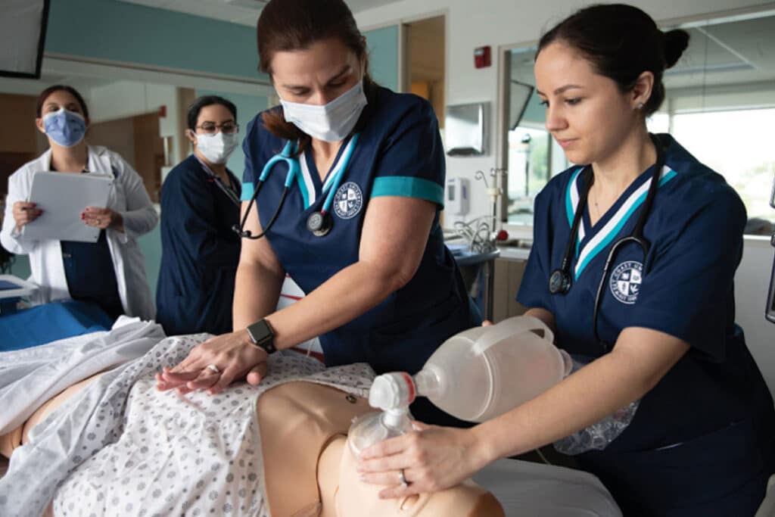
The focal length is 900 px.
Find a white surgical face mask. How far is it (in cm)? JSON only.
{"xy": [328, 115], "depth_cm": 170.2}
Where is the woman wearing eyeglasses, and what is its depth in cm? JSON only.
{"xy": [200, 225], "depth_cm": 304.2}
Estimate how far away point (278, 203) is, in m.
1.82
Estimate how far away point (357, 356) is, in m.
1.81
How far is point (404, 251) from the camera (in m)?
1.66
